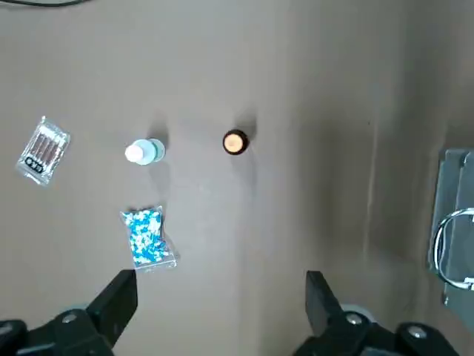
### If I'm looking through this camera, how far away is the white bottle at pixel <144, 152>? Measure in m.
Roughly 0.499 metres.

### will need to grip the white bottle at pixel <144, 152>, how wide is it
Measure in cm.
4.5 centimetres wide.

